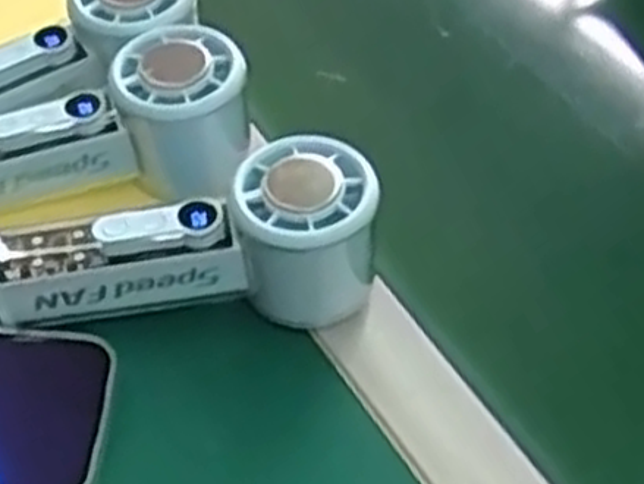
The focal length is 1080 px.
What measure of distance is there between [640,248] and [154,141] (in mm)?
753

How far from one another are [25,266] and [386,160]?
757mm

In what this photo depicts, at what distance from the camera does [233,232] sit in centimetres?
42.4

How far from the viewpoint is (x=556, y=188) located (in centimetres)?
110.7

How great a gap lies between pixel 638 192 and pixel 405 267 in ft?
0.838

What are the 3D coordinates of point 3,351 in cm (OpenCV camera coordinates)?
(-12.5, 4.3, 42.2)

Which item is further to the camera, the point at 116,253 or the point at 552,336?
the point at 552,336

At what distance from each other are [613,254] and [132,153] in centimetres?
75.6

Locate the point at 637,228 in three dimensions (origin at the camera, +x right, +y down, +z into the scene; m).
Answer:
(0.320, -0.014, 1.104)

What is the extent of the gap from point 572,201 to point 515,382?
0.686ft

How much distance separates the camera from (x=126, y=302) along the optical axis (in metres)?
0.436

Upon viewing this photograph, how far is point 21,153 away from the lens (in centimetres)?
45.9

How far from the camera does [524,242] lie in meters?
1.133

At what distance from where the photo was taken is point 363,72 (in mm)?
1132

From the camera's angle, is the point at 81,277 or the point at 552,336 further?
the point at 552,336

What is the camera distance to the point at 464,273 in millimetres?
1155

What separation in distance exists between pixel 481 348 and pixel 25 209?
768 mm

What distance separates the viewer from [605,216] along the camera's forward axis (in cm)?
110.9

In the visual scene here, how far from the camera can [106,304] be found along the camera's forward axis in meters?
0.433

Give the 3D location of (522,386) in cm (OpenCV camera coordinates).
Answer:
(21.8, 15.7, 117.5)
